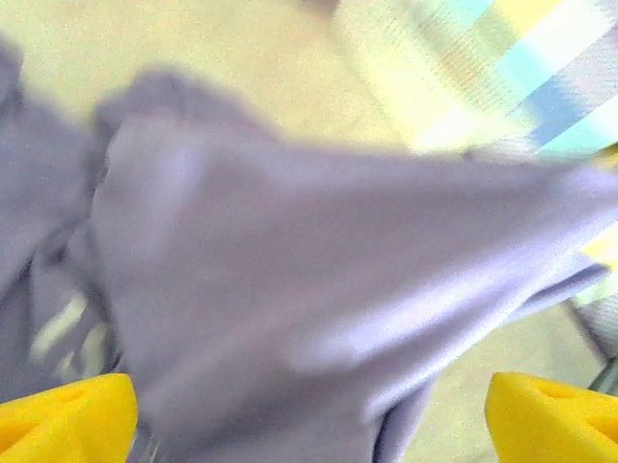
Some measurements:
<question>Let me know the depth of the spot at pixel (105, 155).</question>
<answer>~31.9 cm</answer>
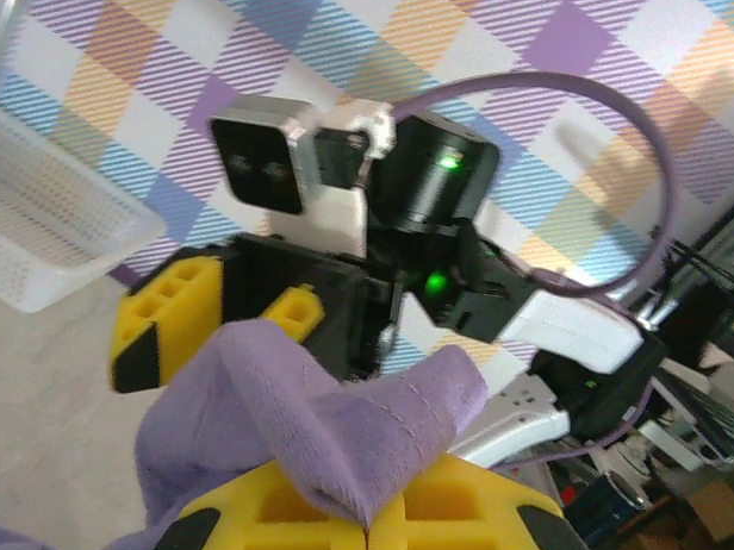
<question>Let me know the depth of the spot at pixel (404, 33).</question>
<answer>~64.0 cm</answer>
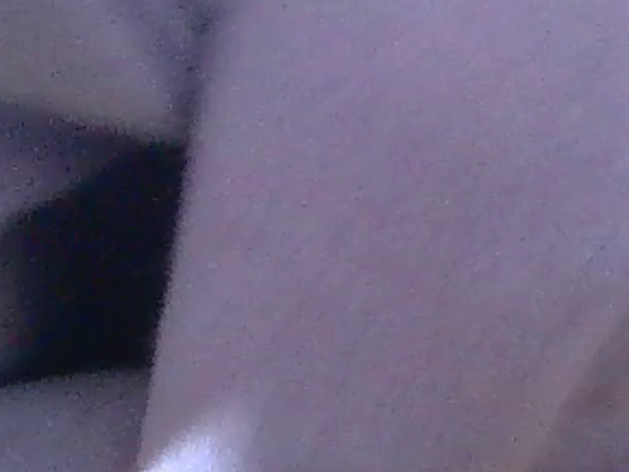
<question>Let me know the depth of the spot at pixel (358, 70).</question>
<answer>~7.0 cm</answer>
